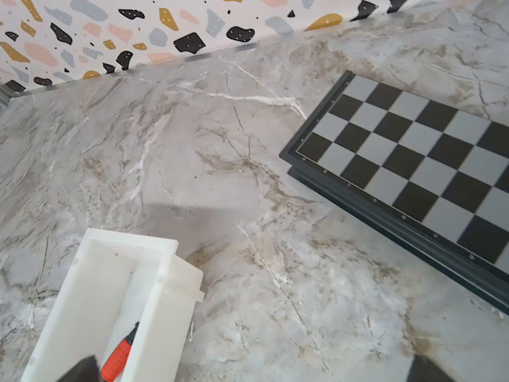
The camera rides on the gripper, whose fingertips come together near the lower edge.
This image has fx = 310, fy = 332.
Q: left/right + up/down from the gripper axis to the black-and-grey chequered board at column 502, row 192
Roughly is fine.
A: 0.19 m to the right, 0.02 m down
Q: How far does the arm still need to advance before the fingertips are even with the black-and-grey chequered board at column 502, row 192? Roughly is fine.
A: 0.16 m
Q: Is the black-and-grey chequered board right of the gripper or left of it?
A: right
